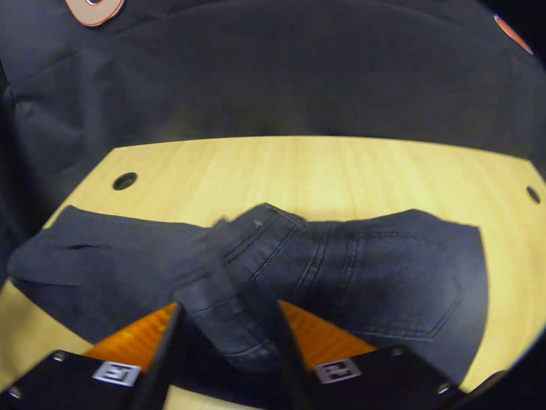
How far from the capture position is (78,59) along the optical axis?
244mm

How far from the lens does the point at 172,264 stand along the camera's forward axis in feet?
0.63

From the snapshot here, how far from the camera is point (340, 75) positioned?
335 millimetres

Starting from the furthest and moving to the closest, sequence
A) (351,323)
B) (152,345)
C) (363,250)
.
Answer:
(363,250), (351,323), (152,345)

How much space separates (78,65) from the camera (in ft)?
0.83

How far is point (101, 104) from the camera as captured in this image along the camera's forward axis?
335mm

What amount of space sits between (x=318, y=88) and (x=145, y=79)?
294mm

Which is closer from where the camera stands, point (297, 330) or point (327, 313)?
point (297, 330)

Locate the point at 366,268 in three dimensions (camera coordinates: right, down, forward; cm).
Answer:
(8.1, 6.0, 18.7)

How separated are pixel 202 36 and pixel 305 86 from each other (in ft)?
0.62

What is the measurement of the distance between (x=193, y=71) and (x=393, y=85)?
13.28 inches

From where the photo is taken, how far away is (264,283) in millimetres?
177

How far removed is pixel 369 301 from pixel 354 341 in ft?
0.32

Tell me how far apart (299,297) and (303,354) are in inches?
3.85

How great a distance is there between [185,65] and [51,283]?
0.40m

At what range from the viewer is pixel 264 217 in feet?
0.74

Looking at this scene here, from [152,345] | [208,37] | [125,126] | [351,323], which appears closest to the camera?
[152,345]

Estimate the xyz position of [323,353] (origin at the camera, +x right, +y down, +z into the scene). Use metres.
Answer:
(0.023, 0.063, 0.074)

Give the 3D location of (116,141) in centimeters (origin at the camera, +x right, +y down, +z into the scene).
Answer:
(-32.0, -15.6, 40.8)

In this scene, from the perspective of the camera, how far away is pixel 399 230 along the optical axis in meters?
0.22

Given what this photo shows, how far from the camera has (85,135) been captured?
0.39 meters

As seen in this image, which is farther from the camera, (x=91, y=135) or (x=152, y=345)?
(x=91, y=135)

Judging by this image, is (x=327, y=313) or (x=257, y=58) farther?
(x=257, y=58)
